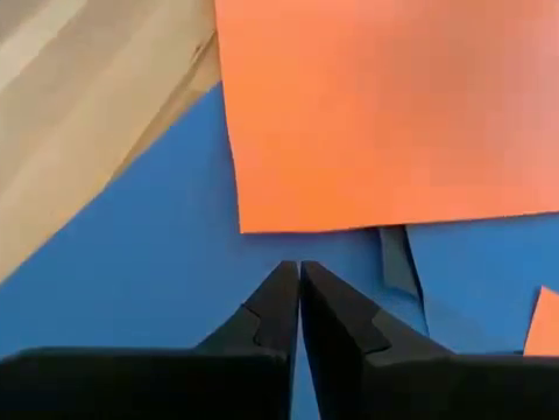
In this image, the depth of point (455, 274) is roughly 19.5 centimeters.
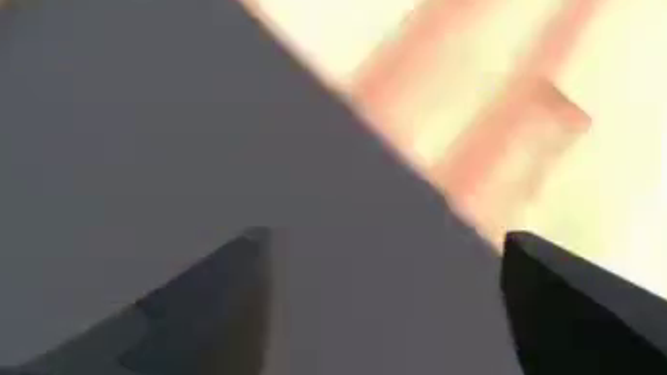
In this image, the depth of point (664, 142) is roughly 25.0 centimeters.
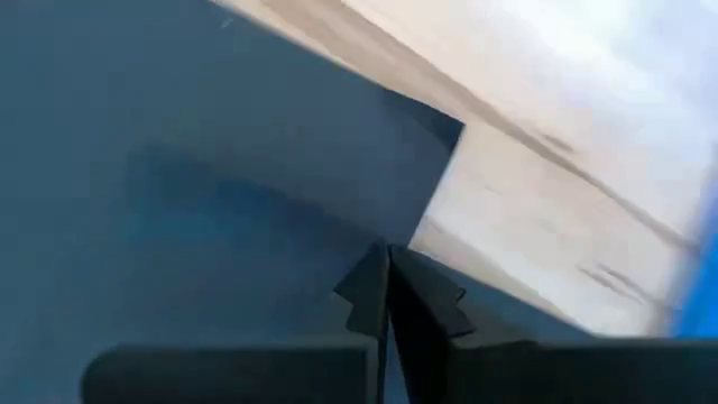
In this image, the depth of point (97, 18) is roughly 11.1 centimeters.
